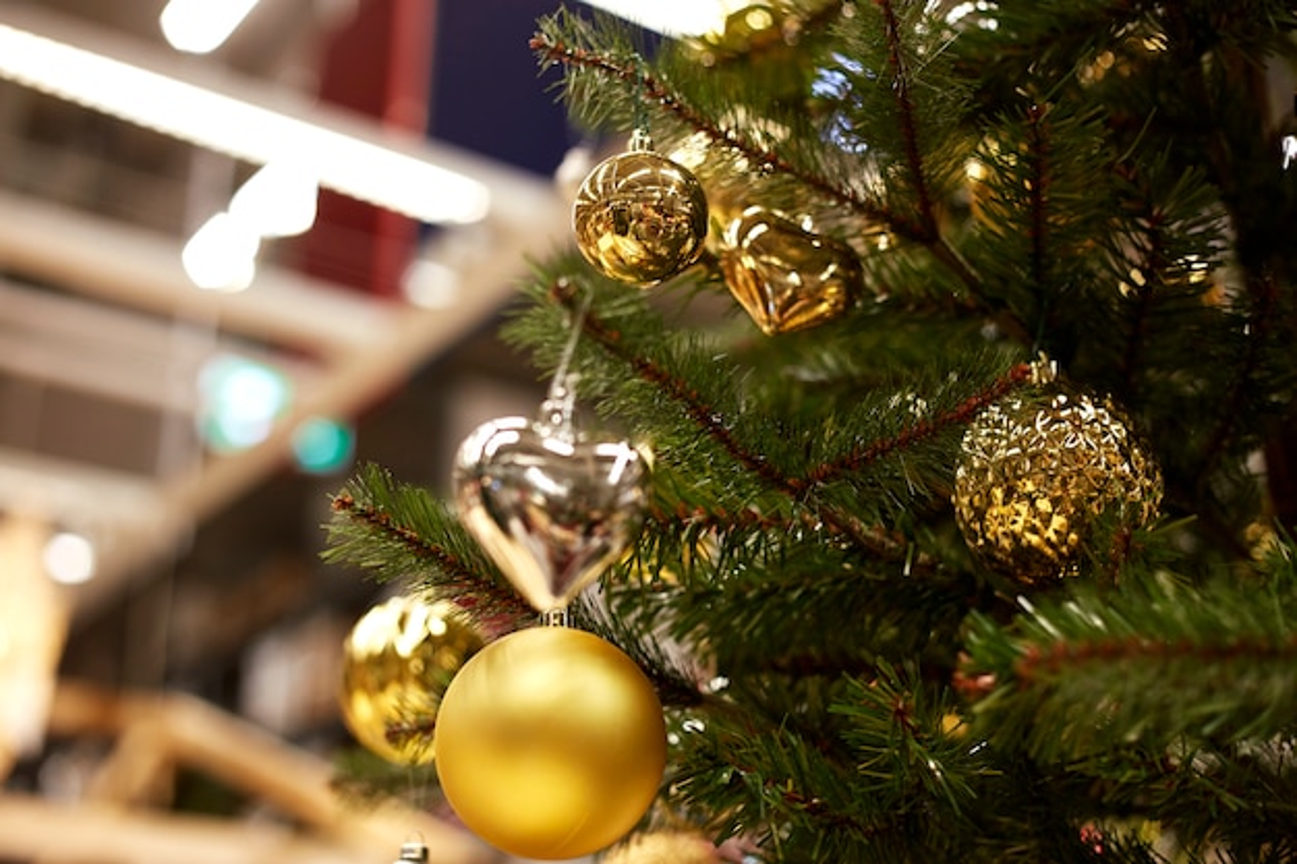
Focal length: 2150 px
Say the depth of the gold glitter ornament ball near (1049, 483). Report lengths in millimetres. 759 millimetres
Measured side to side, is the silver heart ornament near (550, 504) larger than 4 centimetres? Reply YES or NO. YES
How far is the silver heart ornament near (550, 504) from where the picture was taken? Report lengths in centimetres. 71.9 centimetres
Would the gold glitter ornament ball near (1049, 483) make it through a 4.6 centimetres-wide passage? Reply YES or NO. NO
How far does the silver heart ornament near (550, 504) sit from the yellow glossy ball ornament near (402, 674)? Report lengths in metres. 0.262 metres
